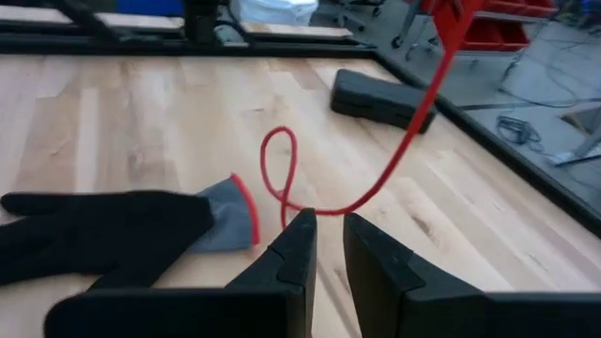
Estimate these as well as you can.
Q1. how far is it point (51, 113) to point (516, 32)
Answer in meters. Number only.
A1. 3.90

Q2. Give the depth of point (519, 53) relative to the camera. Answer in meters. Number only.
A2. 3.35

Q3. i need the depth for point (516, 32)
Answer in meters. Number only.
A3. 3.07

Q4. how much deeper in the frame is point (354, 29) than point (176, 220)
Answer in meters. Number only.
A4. 3.14

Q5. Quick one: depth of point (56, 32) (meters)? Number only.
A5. 0.46

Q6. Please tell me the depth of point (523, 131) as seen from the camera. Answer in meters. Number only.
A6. 2.40

